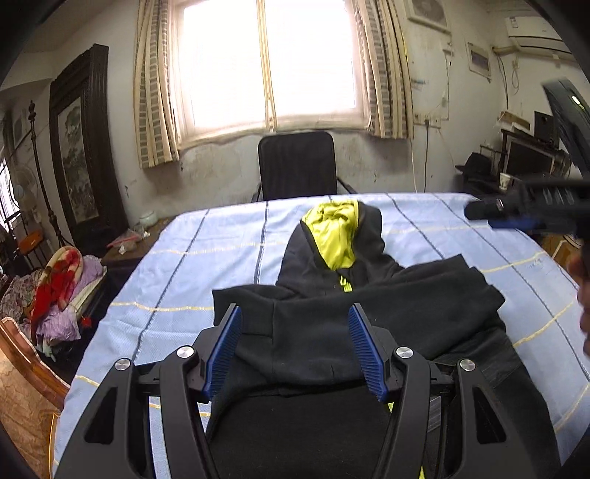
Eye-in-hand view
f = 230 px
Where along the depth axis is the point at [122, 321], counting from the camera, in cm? About 26 centimetres.
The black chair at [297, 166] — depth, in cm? It's roughly 118 centimetres from the lens.
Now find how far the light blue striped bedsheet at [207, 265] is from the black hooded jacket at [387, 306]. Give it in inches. Roughly 12 inches in a straight line.
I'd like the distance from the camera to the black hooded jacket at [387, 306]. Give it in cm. Somewhere near 25 centimetres.
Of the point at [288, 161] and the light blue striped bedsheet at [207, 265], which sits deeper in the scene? It would be the point at [288, 161].
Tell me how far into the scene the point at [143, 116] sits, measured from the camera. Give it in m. 0.86 metres, roughly.
